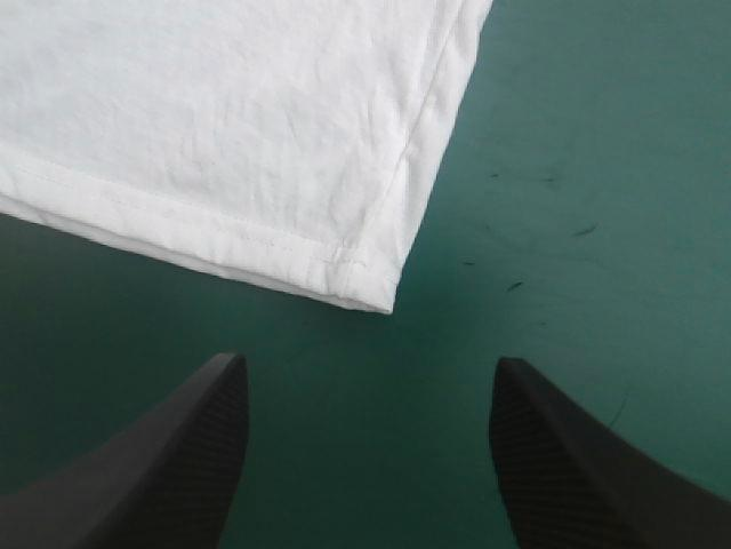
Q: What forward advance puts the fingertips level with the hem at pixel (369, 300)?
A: approximately 3.0 in
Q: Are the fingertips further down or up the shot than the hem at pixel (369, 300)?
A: down
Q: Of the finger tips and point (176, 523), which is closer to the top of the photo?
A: the finger tips
